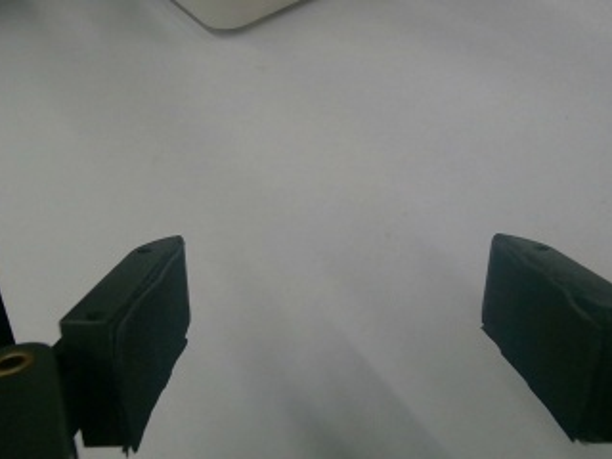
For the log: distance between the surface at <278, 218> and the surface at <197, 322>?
5.4 centimeters

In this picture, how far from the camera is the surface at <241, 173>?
19.5 centimeters

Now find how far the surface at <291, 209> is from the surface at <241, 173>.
3.3 centimeters

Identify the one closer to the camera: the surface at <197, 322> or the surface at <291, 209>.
The surface at <197, 322>

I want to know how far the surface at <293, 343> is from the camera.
14.7 centimeters

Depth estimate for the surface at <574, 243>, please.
16.3 centimeters

